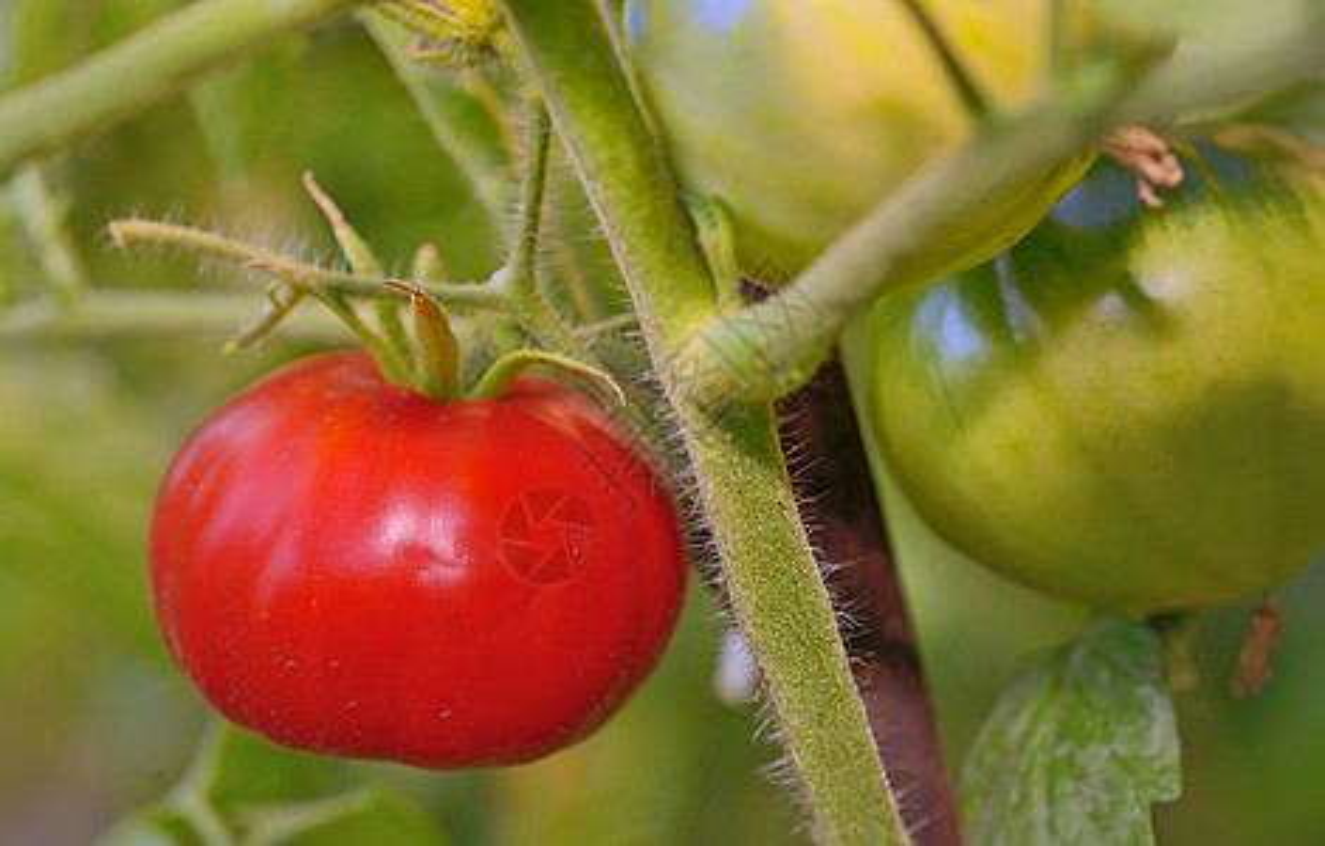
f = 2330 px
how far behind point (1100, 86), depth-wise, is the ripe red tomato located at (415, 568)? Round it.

0.07 metres

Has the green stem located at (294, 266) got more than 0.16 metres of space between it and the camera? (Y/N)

Y

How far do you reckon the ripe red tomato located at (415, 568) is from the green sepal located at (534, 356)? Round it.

0.03 metres

